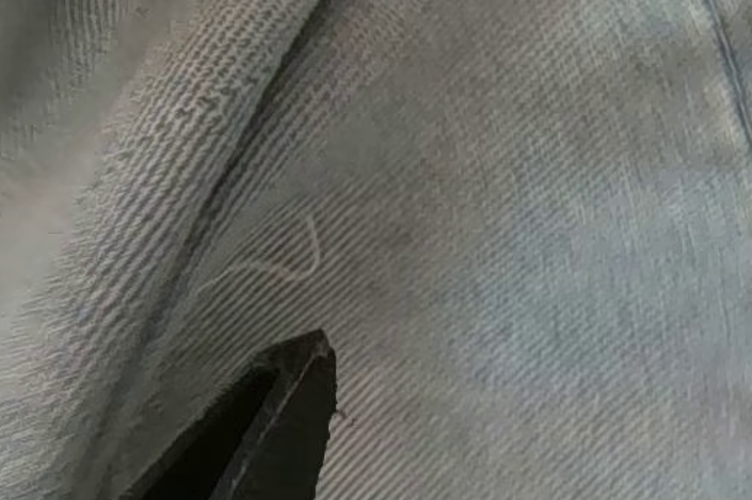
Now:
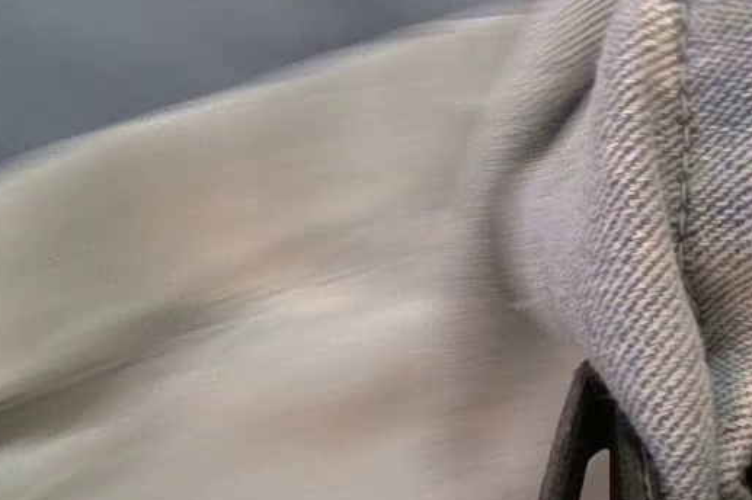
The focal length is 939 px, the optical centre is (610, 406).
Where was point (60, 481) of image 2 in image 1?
out of view
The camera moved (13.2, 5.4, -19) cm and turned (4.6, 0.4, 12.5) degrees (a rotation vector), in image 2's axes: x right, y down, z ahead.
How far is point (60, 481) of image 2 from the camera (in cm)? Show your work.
Same point in image 1: out of view, so can't triangulate
Estimated depth ≈ 27.6 cm
